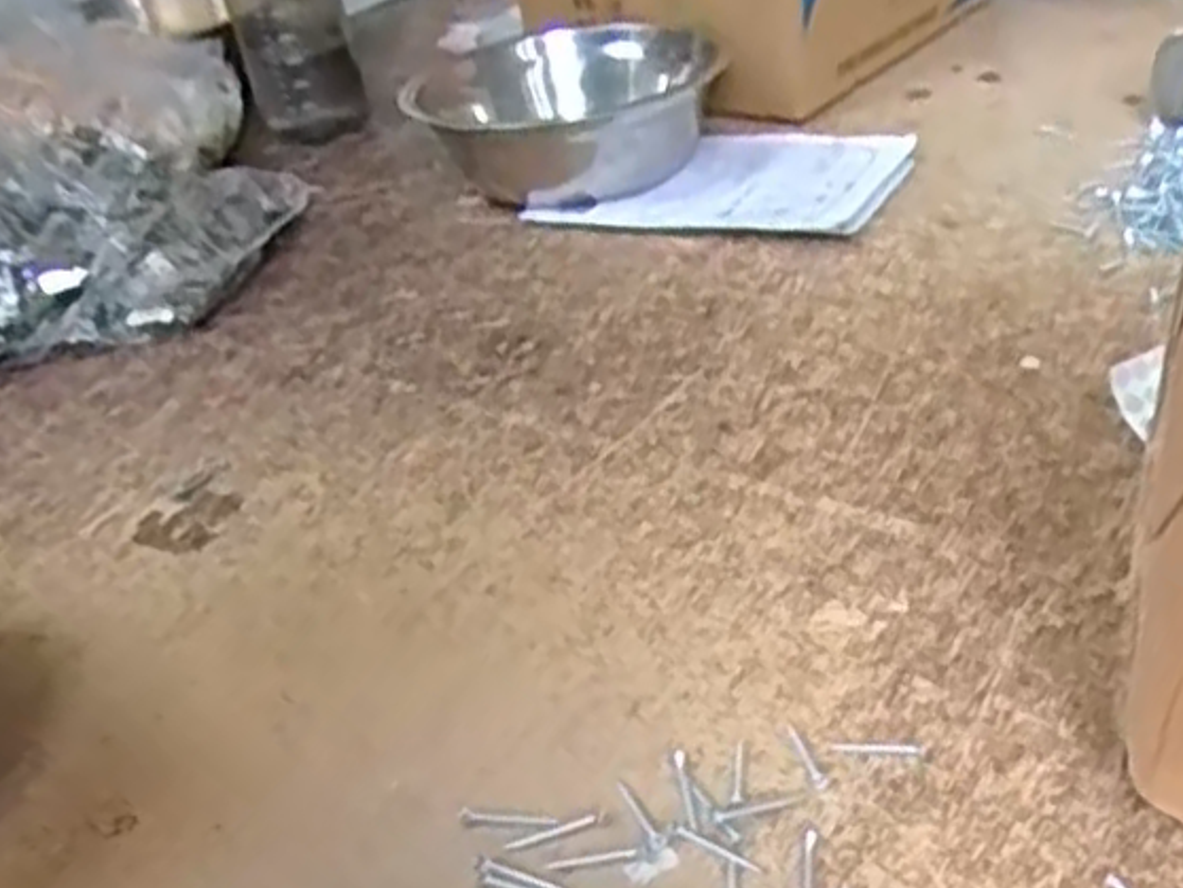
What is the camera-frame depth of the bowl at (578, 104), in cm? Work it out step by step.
Edge pixels: (397, 102), (715, 81)
Actual size across the line of sight ≈ 21.1 cm
Size in pixels = √((715 - 397)² + (102 - 81)²) = 319 px
Focal length ≈ 1270 px
Distance = focal length · actual size / size in pixels = 1270 · 21.1 / 319 = 84.0 cm
